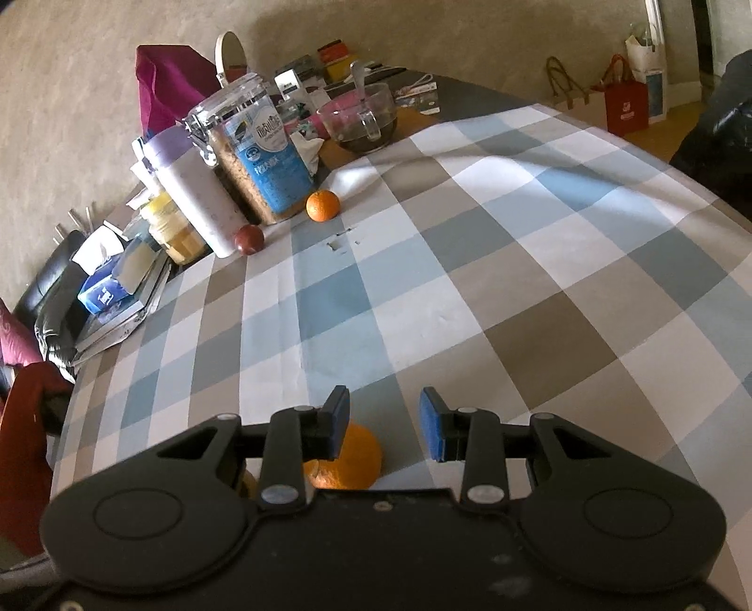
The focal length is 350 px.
Is the small orange at (322,207) or the white bottle bigger in real life?
(A) the white bottle
(B) the small orange
Answer:
A
the move from the small orange at (322,207) to the white bottle at (184,175) in camera left/right, up/down, forward/back?
(A) left 16.9 centimeters, up 4.7 centimeters, back 2.4 centimeters
(B) right 16.9 centimeters, up 4.7 centimeters, back 2.4 centimeters
(C) right 16.9 centimeters, down 4.7 centimeters, back 2.4 centimeters
(D) left 16.9 centimeters, down 4.7 centimeters, back 2.4 centimeters
Answer:
A
To land on the small orange at (322,207), should the large orange at (356,469) move up or down on screen?
(A) up
(B) down
Answer:
A
Which side of the image would the white bottle move toward on its way to the large orange at (356,469), the left or the right?
(A) left
(B) right
Answer:
B
Depth check: is the small orange at (322,207) closer to or farther from the camera than the large orange at (356,469) is? Choose closer or farther.
(A) closer
(B) farther
Answer:
B
